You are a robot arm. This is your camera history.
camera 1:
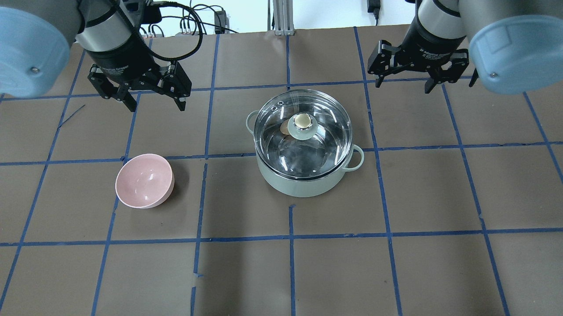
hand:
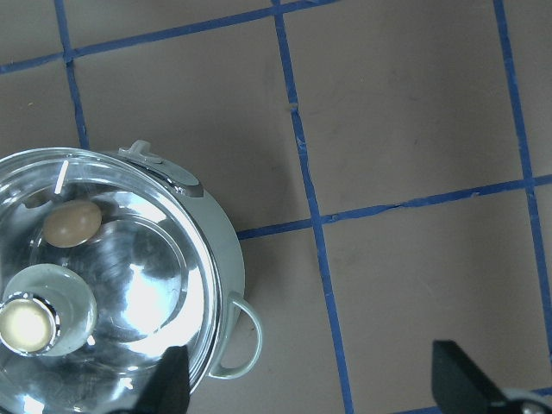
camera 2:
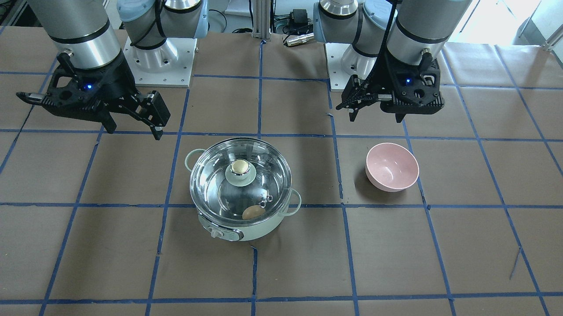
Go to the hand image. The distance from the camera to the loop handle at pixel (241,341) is 46 centimeters.
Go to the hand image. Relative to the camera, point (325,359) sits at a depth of 46 centimeters.
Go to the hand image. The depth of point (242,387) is 46 centimeters.
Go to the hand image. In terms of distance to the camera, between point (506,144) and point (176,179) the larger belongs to point (506,144).
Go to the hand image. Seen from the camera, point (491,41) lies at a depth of 43 centimeters.
